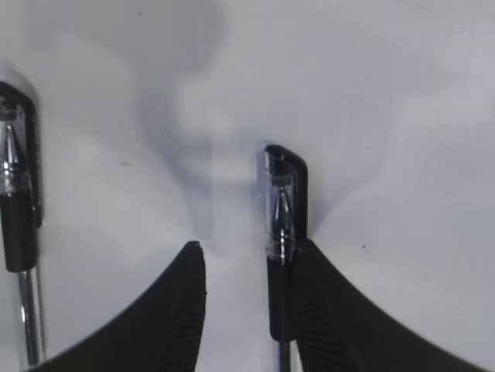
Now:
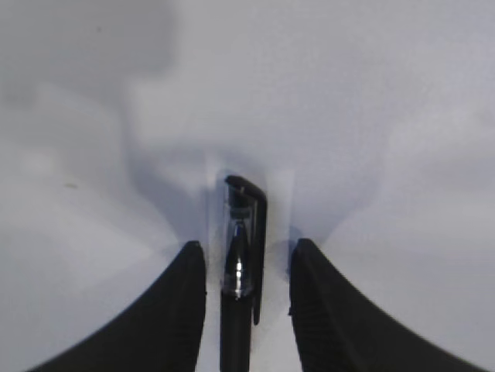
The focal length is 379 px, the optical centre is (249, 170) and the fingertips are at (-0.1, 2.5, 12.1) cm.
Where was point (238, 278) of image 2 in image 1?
[282, 244]
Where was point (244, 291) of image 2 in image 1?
[288, 256]
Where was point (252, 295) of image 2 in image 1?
[295, 261]
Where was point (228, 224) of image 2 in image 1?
[270, 192]
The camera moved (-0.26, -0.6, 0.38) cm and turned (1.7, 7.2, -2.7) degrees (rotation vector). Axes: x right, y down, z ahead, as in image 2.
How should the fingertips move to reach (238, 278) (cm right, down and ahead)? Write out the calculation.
In image 1: (282, 244)
Lens distortion: small
With the camera's turn undone = (282, 244) rotated by (-1.7, -7.2, 2.7) degrees = (231, 256)
Shift in y = 256 − 278 = -22 px
Pixels from centre = 256 − 170 = 86 px
Depth = (focal length × move down − pixels from centre × move ahead) / shift = (379 × (-0.6) − 86 × 0.38) / (-22) = (-227.4 − 32.68) / (-22) = -260.08 / (-22) = 11.8 cm
Right of the camera = (x − centre x) × depth / focal length = (238 − 249) × 11.8 / 379 = -0.3 cm
Down from the camera = (y − centre y) × depth / focal length = (278 − 170) × 11.8 / 379 = 3.4 cm
Offset = (right, down, depth) − fingertips = (-0.3, 3.4, 11.8) − (-0.1, 2.5, 12.1) = (-0.2, 0.9, -0.3) cm
Between the fingers? yes
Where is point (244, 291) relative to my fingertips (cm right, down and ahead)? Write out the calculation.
In image 1: (288, 256)
Lens distortion: small
With the camera's turn undone = (288, 256) rotated by (-1.7, -7.2, 2.7) degrees = (236, 268)
Shift in y = 268 − 291 = -23 px
Pixels from centre = 268 − 170 = 98 px
Depth = (focal length × move down − pixels from centre × move ahead) / shift = (379 × (-0.6) − 98 × 0.38) / (-23) = (-227.4 − 37.24) / (-23) = -264.64 / (-23) = 11.5 cm
Right of the camera = (x − centre x) × depth / focal length = (244 − 249) × 11.5 / 379 = -0.2 cm
Down from the camera = (y − centre y) × depth / focal length = (291 − 170) × 11.5 / 379 = 3.7 cm
Offset = (right, down, depth) − fingertips = (-0.2, 3.7, 11.5) − (-0.1, 2.5, 12.1) = (-0.1, 1.2, -0.6) cm
Between the fingers? yes
